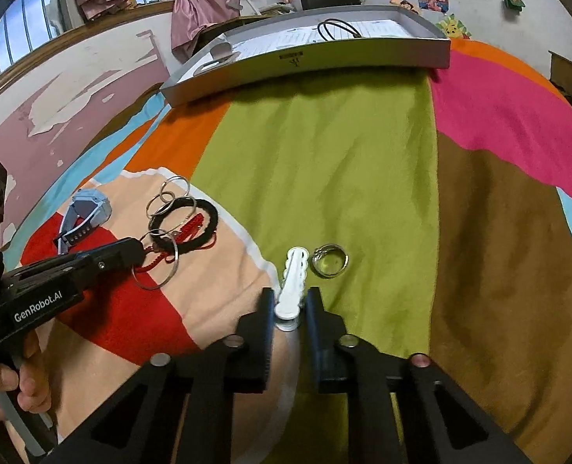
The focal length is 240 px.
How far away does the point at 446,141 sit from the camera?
154mm

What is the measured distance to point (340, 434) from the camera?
0.072m

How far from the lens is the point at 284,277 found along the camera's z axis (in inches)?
5.17

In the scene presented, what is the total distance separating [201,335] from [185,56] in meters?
1.352

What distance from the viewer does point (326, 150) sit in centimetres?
18.6

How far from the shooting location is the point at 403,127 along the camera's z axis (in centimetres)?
17.4

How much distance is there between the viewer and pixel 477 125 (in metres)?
0.150

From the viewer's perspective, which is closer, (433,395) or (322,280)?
(433,395)

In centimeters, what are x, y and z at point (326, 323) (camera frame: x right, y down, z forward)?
(1.5, 3.5, 8.5)

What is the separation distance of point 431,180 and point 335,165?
0.246 ft

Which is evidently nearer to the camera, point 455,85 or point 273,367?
point 273,367

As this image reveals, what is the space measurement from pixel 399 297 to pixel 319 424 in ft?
0.246

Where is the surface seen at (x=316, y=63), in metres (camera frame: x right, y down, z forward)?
(0.029, -0.165, 0.192)

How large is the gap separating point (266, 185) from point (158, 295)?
0.109 meters

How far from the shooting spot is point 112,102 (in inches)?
27.21

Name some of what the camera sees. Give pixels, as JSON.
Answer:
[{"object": "ring", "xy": [329, 260]}]

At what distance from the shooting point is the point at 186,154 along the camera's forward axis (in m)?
0.216

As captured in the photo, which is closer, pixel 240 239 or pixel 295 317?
pixel 295 317
